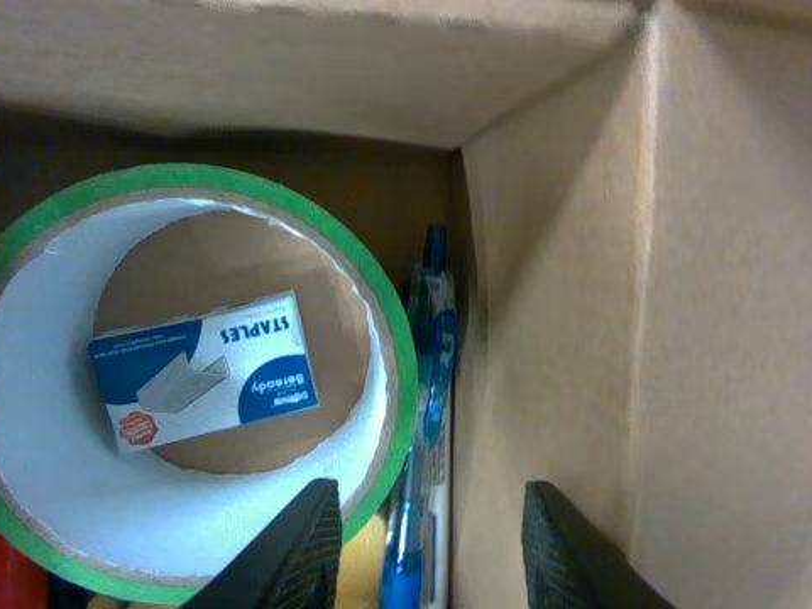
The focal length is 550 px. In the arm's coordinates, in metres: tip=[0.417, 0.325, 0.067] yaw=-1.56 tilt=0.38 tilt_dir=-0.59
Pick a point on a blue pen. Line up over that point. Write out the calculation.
Blue pen: pixel (432, 315)
Spot straight below the gripper: (403, 440)
Offset right in the picture ≈ 0.011 m
Offset up in the picture ≈ 0.026 m
Picture right, in the arm's axes = (cos(yaw), sin(yaw)) = (cos(-1.56), sin(-1.56)) = (0.011, -1.000)
Picture up, in the arm's axes = (-sin(yaw), cos(yaw)) = (1.000, 0.011)
Move = offset right × picture right + offset up × picture up = 0.011 × (0.011, -1.000) + 0.026 × (1.000, 0.011) = (0.026, -0.011) m
Goal = tip + move = (0.417, 0.325) + (0.026, -0.011) = (0.443, 0.314) m
Distance to move = √(0.026² + (-0.011)²) = 0.028 m
Lined up to begin with (within 0.02 m)? 0.028 ≥ 0.02, so no
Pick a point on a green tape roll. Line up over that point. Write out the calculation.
Green tape roll: pixel (124, 183)
Spot straight below the gripper: (403, 440)
Offset right in the picture ≈ -0.053 m
Offset up in the picture ≈ 0.056 m
Picture right, in the arm's axes = (cos(yaw), sin(yaw)) = (cos(-1.56), sin(-1.56)) = (0.011, -1.000)
Picture up, in the arm's axes = (-sin(yaw), cos(yaw)) = (1.000, 0.011)
Move = offset right × picture right + offset up × picture up = -0.053 × (0.011, -1.000) + 0.056 × (1.000, 0.011) = (0.055, 0.054) m
Goal = tip + move = (0.417, 0.325) + (0.055, 0.054) = (0.472, 0.379) m
Distance to move = √(0.055² + 0.054²) = 0.077 m
Lined up to begin with (within 0.02 m)? 0.077 ≥ 0.02, so no
